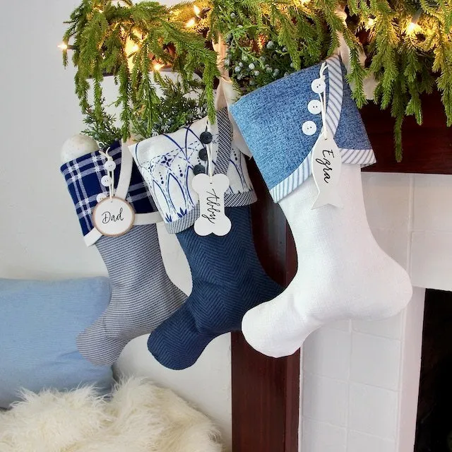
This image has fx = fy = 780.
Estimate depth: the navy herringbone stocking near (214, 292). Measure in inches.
around 55.9 in

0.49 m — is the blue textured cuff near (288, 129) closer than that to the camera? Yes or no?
no

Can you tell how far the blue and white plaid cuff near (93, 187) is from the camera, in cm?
around 148.0 cm

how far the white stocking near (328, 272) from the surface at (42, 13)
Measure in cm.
around 115.9 cm

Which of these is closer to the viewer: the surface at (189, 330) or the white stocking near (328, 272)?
the white stocking near (328, 272)

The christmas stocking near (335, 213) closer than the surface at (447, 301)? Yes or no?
yes

